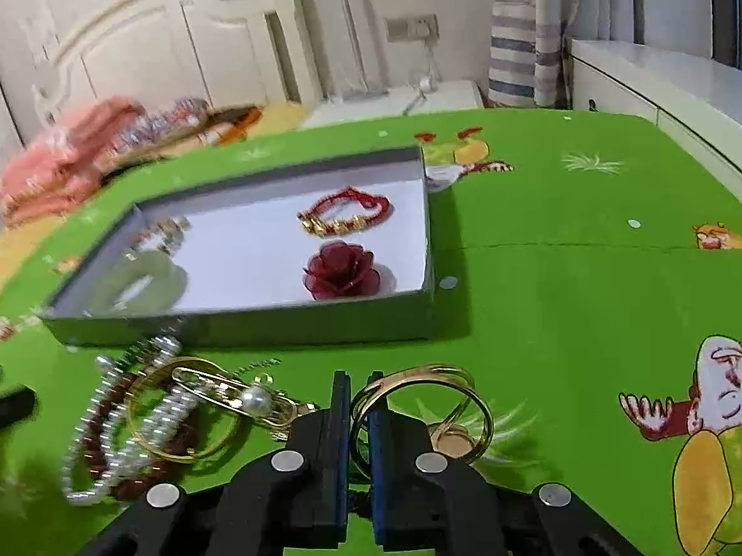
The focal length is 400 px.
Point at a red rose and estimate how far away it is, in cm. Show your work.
Pixel: (340, 268)
Opposite edges: (305, 272), (372, 266)
Span in the image = √((372 - 305)² + (272 - 266)²) = 67 px
Actual span ≈ 3.8 cm
Depth = focal length · actual span / span in the image = 400 · 3.8 / 67 = 22.7 cm
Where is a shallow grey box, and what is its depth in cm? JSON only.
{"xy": [401, 314], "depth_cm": 18.2}
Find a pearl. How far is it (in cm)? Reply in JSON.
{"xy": [255, 401], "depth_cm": 16.0}
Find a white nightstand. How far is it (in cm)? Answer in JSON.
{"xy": [454, 95], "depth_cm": 102.8}
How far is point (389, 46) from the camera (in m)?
1.15
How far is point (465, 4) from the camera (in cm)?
100.0
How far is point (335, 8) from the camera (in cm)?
108.9
